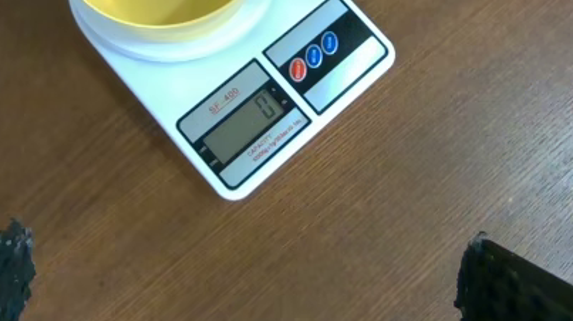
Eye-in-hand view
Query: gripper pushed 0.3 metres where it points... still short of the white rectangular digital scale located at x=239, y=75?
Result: No.
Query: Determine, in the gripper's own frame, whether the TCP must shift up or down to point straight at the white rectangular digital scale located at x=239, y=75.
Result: Down.
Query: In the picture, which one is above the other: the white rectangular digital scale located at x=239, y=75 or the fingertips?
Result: The white rectangular digital scale located at x=239, y=75.
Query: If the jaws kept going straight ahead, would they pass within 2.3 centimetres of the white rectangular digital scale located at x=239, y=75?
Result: No.
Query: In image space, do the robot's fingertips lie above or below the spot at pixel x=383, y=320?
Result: Above.
